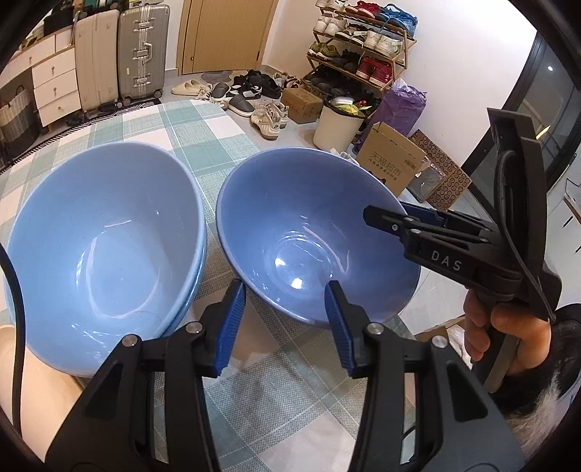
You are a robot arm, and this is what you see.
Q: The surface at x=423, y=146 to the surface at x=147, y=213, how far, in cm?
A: 196.8 cm
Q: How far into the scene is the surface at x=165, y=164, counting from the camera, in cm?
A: 16.8 cm
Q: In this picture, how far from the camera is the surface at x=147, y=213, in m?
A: 0.197 m
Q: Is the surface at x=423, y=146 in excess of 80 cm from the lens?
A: Yes
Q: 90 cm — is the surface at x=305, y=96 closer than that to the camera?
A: No
